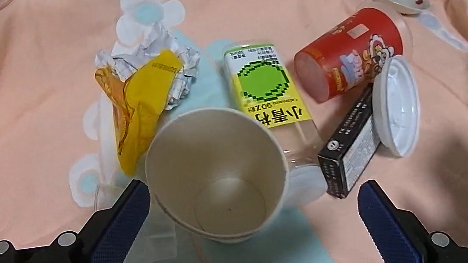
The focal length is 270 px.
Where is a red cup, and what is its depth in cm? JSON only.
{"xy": [352, 53], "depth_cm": 23.6}
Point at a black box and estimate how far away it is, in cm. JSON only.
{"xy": [347, 151], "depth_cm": 18.6}
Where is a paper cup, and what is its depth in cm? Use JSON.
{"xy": [215, 171], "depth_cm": 18.2}
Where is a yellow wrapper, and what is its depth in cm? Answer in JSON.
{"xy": [141, 105], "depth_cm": 18.0}
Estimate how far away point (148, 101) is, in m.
0.18
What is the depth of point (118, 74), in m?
0.21
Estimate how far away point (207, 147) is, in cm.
16.5
